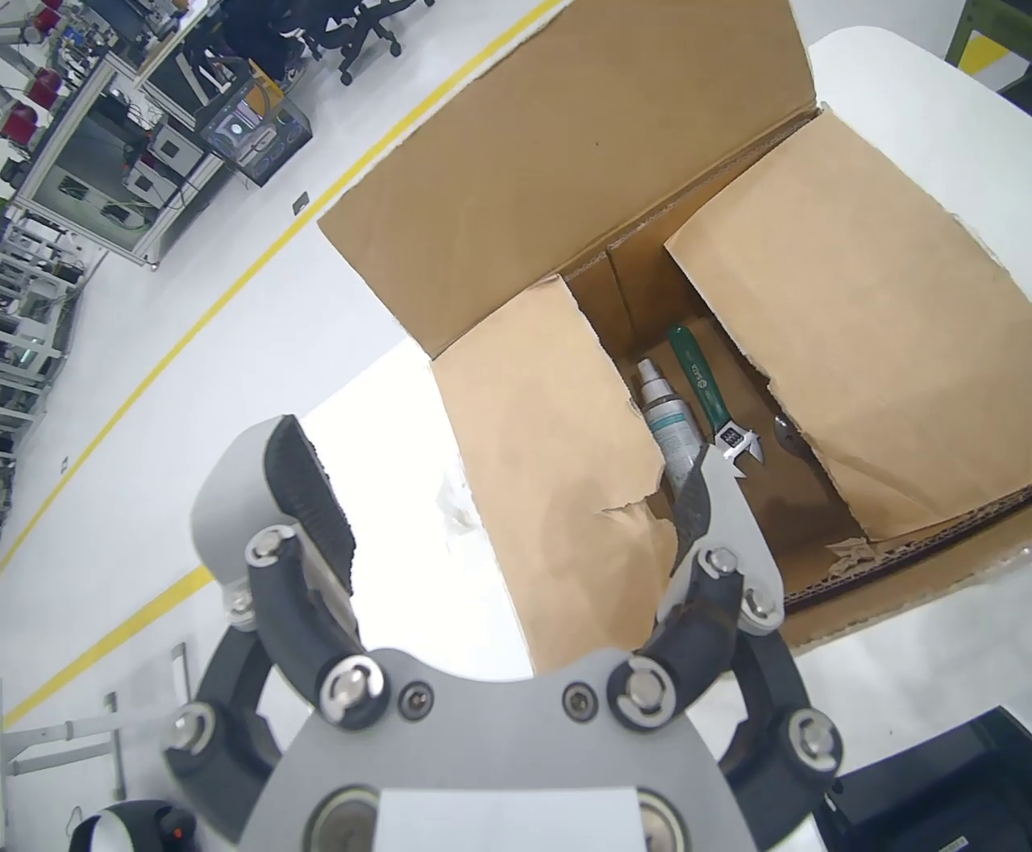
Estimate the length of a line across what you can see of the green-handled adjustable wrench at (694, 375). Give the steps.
Real size ≈ 12.2 cm
Edge pixels: (667, 333), (743, 451)
Size in pixels = sqrt((743 - 667)^2 + (451 - 333)^2) = 140 px
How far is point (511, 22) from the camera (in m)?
1.59
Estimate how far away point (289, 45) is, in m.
2.30
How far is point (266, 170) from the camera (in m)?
2.16
